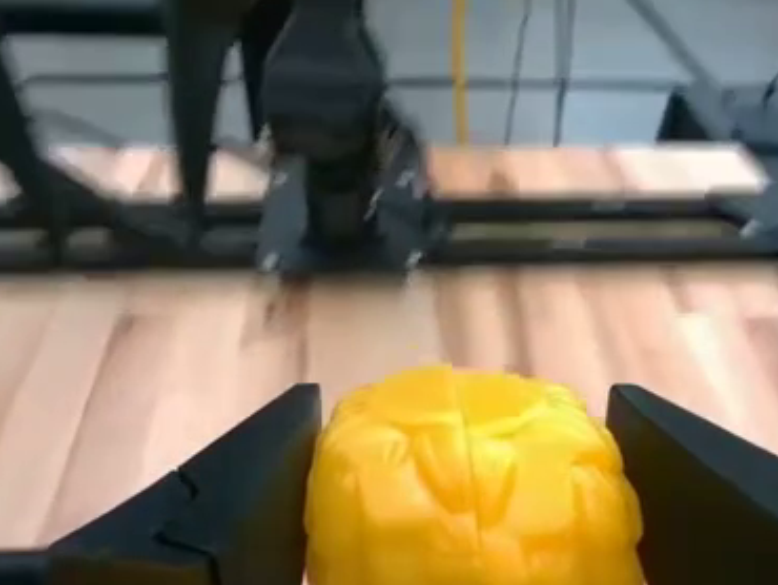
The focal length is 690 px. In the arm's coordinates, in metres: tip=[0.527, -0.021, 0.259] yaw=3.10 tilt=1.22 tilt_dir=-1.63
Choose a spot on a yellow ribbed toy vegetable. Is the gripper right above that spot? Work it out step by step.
Yellow ribbed toy vegetable: at (476, 522)
Spot straight below the gripper: (479, 411)
Error right in the image ≈ -0.004 m
Error up in the image ≈ -0.028 m
Image right, in the arm's axes = (cos(yaw), sin(yaw)) = (cos(3.10), sin(3.10)) = (-0.999, 0.042)
Image up, in the arm's axes = (-sin(yaw), cos(yaw)) = (-0.042, -0.999)
Move = error right · image right + error up · image up = -0.004 · (-0.999, 0.042) + (-0.028) · (-0.042, -0.999) = (0.005, 0.028) m
New position = tip + move = (0.527, -0.021) + (0.005, 0.028) = (0.532, 0.007) m
Length of the move = √(0.005² + 0.028²) = 0.028 m
Lined up (within 0.02 m)? 0.028 ≥ 0.02, so no
